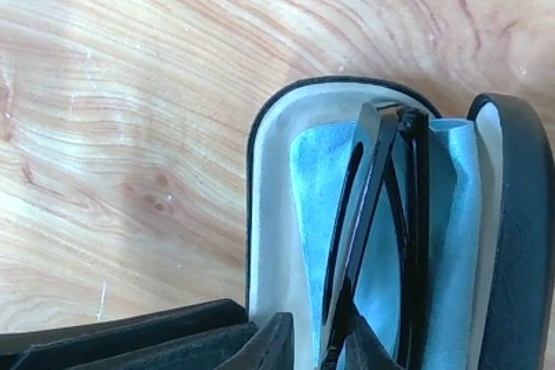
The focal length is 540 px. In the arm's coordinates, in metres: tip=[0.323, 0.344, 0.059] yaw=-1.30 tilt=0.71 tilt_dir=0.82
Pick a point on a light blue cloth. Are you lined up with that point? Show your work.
Light blue cloth: at (322, 147)
Where the gripper would land if lowered vertically: (321, 325)
Gap right in the picture ≈ -0.008 m
Gap up in the picture ≈ 0.048 m
Picture right, in the arm's axes = (cos(yaw), sin(yaw)) = (cos(-1.30), sin(-1.30)) = (0.267, -0.964)
Picture up, in the arm's axes = (-sin(yaw), cos(yaw)) = (0.964, 0.267)
Move = gap right × picture right + gap up × picture up = -0.008 × (0.267, -0.964) + 0.048 × (0.964, 0.267) = (0.044, 0.021) m
Goal = tip + move = (0.323, 0.344) + (0.044, 0.021) = (0.367, 0.365) m
Distance to move = √(0.044² + 0.021²) = 0.049 m
Lined up (within 0.02 m)? 0.049 ≥ 0.02, so no
